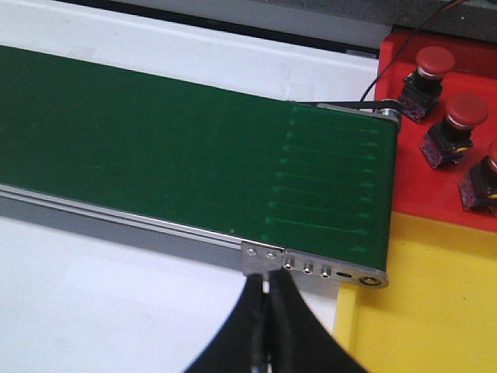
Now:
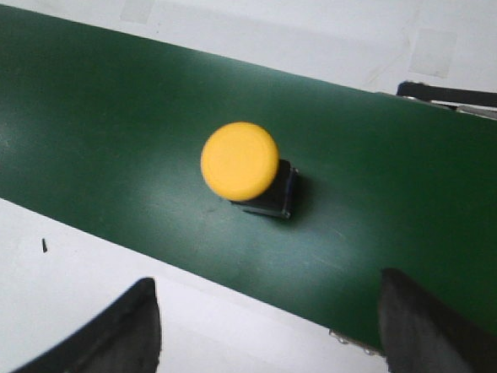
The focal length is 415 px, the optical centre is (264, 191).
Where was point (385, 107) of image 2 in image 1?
[271, 104]
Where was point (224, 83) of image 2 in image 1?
[156, 88]
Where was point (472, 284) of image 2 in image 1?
[336, 201]
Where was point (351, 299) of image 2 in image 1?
[255, 217]
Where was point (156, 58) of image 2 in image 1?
[101, 72]
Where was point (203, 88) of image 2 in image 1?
[139, 91]
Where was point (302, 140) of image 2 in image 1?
[215, 122]
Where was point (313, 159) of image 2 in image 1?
[224, 133]
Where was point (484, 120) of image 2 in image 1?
[335, 110]
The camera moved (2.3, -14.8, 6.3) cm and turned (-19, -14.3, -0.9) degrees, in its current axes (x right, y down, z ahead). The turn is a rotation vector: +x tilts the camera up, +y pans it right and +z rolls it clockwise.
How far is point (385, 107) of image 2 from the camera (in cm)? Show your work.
Same point in image 1: (271, 104)
Lens distortion: small
Without the rotation = (271, 104) rotated by (19, 14.3, 0.9) degrees = (390, -64)
Parallax in y = -64 - 107 = -171 px
Pixels from centre = -64 - 191 = -255 px
Depth = (focal length * move down - pixels from centre * move ahead) / parallax = (415 * (-14.8) - (-255) * 6.3) / (-171) = (-6142 - (-1606.5)) / (-171) = -4535.5 / (-171) = 26.5 cm
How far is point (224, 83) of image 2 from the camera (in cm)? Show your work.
Same point in image 1: (156, 88)
Lens distortion: small
Without the rotation = (156, 88) rotated by (19, 14.3, 0.9) degrees = (258, -72)
Parallax in y = -72 - 83 = -155 px
Pixels from centre = -72 - 191 = -263 px
Depth = (focal length * move down - pixels from centre * move ahead) / parallax = (415 * (-14.8) - (-263) * 6.3) / (-155) = (-6142 - (-1656.9)) / (-155) = -4485.1 / (-155) = 28.9 cm
